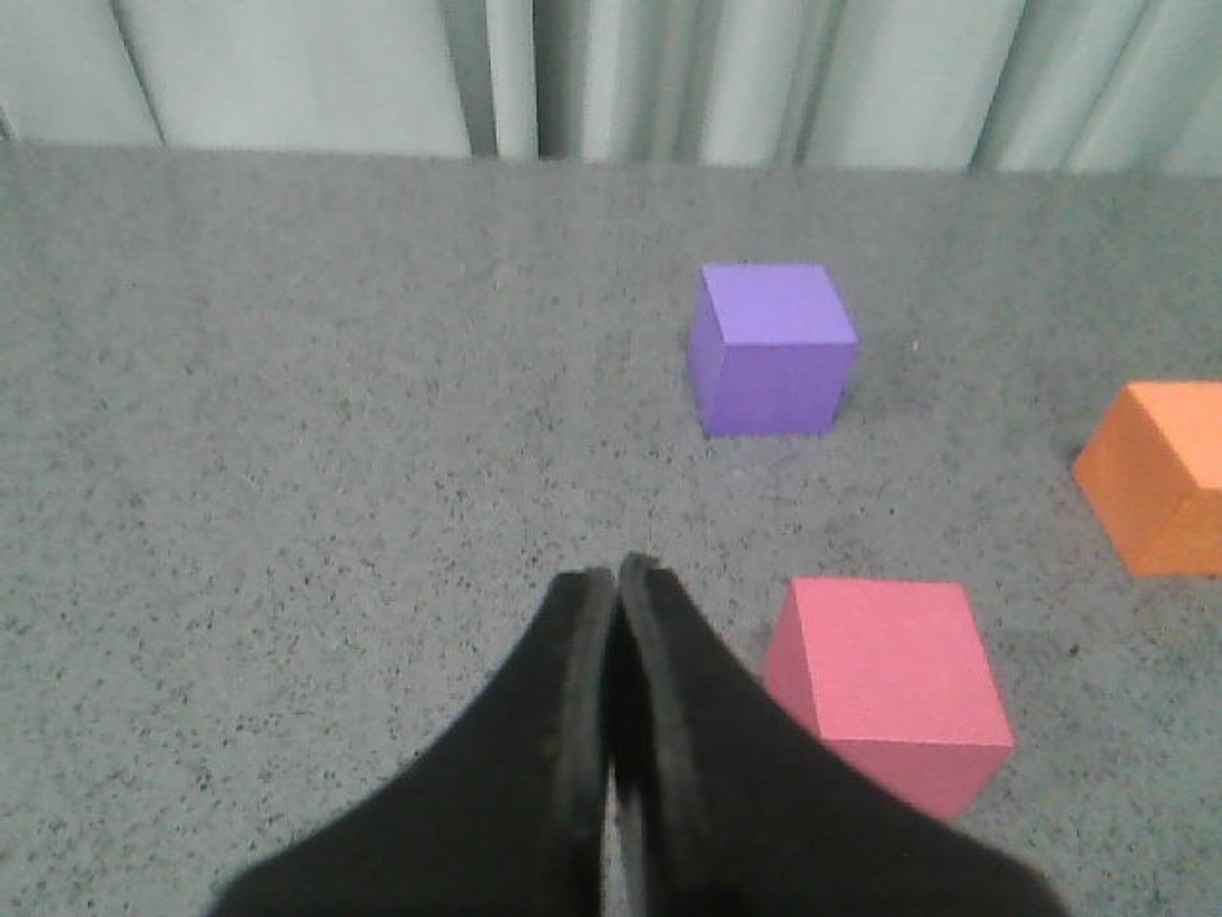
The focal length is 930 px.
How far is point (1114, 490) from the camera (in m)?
0.418
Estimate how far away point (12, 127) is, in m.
0.595
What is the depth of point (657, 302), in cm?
52.5
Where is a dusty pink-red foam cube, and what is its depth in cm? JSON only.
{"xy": [875, 663], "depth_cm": 30.0}
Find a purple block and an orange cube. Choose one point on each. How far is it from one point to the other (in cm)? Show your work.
Purple block: pixel (774, 339), depth ≈ 41.3 cm
Orange cube: pixel (1148, 469), depth ≈ 39.4 cm
Gap in the image plane ≈ 16.2 cm
Depth gap = 41.3 − 39.4 = 1.9 cm
Total distance = √(gap in the image plane² + depth gap²) = √(16.2² + 1.9²) = 16.3 cm
